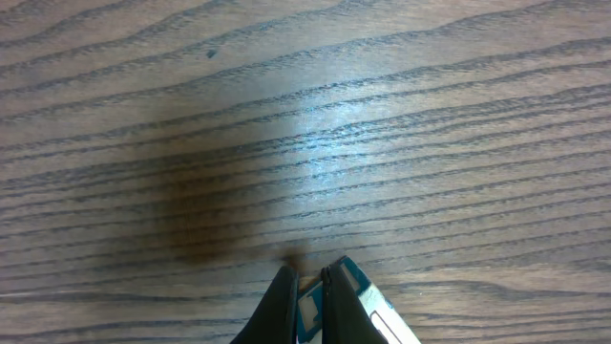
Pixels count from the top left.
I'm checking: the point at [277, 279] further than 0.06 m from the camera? yes
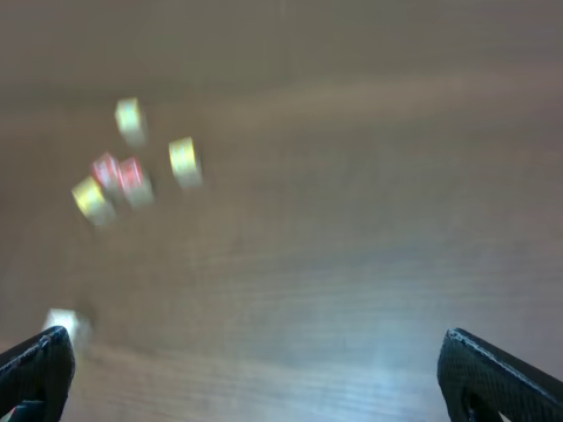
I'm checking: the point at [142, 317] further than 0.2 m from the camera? yes
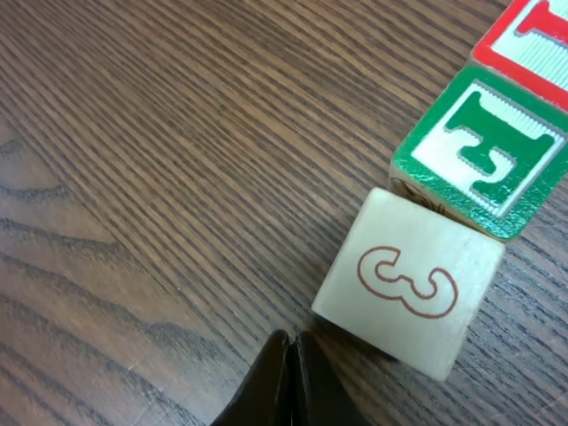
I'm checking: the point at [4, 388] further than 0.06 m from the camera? yes
